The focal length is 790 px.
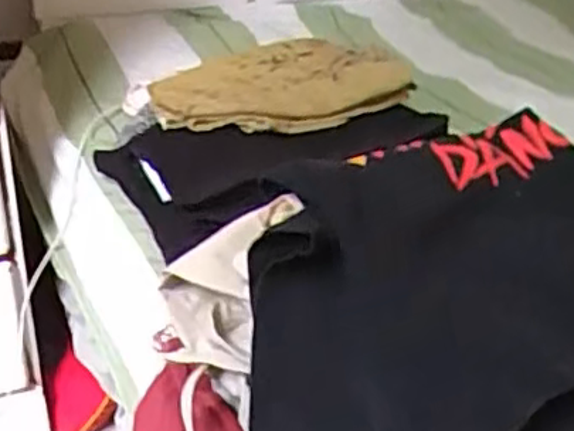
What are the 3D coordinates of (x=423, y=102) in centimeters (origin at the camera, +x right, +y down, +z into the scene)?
(15.8, -13.1, 92.3)

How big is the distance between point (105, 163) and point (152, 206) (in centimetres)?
14.7

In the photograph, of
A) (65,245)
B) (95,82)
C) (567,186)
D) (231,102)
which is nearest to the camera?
(567,186)

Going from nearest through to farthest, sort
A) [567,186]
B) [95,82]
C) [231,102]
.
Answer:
[567,186]
[231,102]
[95,82]

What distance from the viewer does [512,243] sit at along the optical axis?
18.98 inches

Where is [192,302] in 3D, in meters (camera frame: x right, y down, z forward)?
(-0.064, 0.059, 0.529)

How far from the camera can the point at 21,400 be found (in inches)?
39.32

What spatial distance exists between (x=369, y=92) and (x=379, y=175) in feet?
1.253

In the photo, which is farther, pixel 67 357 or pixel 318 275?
pixel 67 357

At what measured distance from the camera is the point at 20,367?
3.208 ft

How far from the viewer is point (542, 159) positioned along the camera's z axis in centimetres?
55.5

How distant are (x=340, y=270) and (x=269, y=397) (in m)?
0.079

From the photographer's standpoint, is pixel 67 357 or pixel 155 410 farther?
pixel 67 357

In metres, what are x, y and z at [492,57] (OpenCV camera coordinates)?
(0.352, -0.271, 1.365)

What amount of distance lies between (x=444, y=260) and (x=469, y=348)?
8.8cm

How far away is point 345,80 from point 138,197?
293 mm

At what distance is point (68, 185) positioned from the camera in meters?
0.922

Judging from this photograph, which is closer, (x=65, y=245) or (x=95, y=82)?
(x=65, y=245)

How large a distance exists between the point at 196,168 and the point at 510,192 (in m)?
0.426

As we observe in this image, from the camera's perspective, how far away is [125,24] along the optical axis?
1.187m

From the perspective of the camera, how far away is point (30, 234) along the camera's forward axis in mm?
959

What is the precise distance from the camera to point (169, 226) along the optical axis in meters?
0.765

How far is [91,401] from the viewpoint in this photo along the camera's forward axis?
1034 mm
